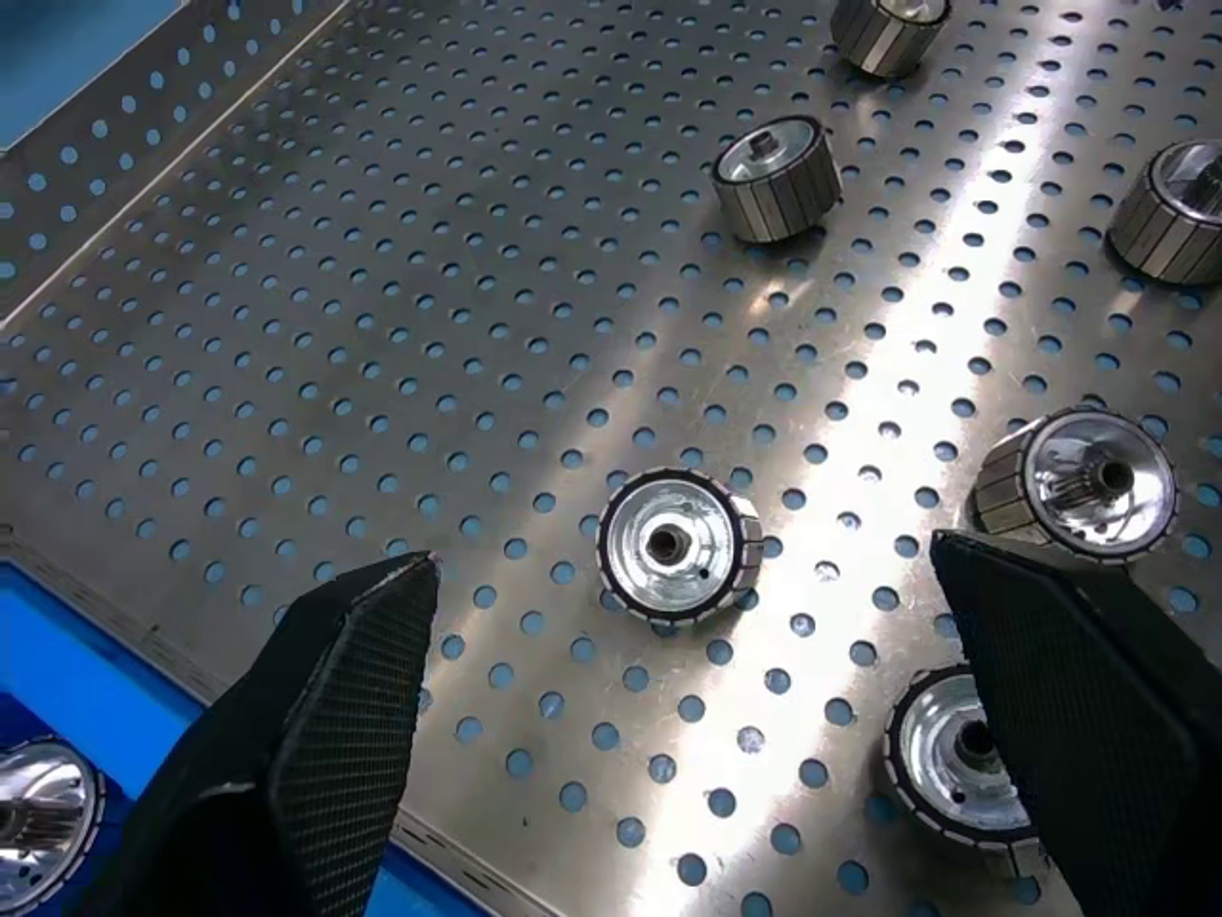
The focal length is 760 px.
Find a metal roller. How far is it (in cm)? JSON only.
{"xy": [774, 176], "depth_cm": 23.5}
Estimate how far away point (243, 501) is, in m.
0.253
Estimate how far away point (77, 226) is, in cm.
33.2
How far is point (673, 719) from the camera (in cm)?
19.7
